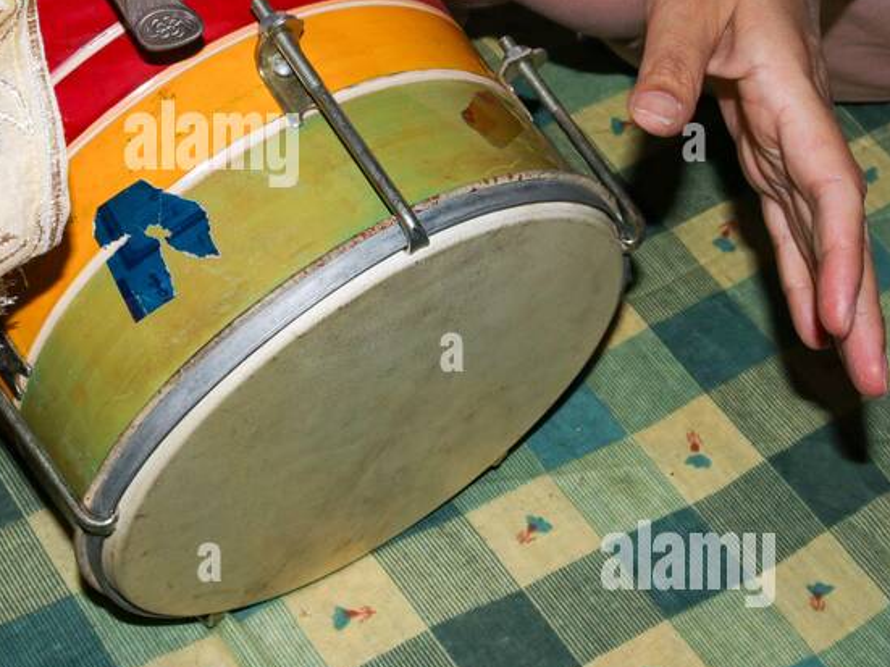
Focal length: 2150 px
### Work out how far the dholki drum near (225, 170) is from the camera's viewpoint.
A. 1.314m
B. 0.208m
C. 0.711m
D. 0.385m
C

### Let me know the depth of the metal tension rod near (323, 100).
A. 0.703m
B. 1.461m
A

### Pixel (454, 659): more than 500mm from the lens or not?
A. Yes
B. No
A

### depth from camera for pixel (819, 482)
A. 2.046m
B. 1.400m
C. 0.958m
C

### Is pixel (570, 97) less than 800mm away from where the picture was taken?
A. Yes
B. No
B

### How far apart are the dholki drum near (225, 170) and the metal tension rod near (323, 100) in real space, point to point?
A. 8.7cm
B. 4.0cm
B

